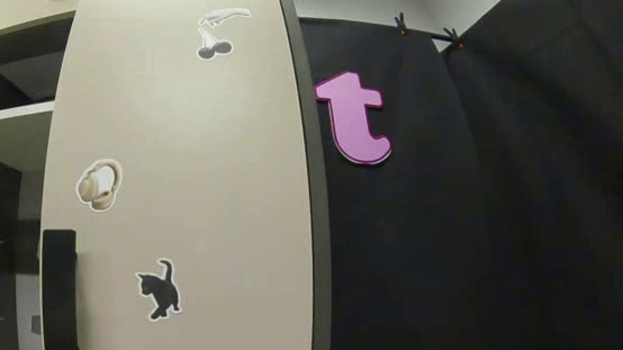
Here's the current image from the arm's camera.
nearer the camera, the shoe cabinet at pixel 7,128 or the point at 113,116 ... The point at 113,116.
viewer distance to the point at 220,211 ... 30 centimetres.
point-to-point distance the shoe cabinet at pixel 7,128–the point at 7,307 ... 41 centimetres.
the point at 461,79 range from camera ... 98 centimetres.
